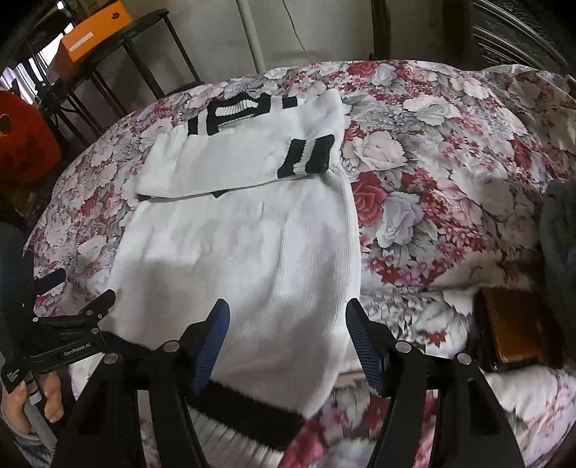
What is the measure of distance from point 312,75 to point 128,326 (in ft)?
1.568

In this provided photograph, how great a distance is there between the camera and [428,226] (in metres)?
0.185

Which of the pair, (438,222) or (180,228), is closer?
(438,222)

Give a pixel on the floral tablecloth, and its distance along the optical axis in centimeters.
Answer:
(432, 173), 22.1 centimeters

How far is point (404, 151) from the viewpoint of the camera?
248 millimetres

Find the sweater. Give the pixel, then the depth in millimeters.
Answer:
[251,253], 220 millimeters

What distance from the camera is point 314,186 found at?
0.822 ft

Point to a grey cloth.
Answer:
(560, 230)

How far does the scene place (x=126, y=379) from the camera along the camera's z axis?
53 millimetres

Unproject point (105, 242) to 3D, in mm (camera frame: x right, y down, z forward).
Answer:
(-330, 10, 307)

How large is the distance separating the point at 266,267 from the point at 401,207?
0.480 feet

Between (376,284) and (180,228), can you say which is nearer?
(376,284)

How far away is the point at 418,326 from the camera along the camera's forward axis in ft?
0.453

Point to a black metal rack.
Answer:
[133,58]

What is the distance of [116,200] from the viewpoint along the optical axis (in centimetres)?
35.0

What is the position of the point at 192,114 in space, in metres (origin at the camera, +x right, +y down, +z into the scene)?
(-0.203, -0.257, 0.398)

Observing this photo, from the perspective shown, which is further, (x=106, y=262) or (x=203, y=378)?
(x=106, y=262)

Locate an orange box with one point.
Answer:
[94, 35]

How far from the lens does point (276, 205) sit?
24.8 cm

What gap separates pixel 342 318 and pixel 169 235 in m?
0.242

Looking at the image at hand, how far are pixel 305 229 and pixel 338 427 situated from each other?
0.172 meters

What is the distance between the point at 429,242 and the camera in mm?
176
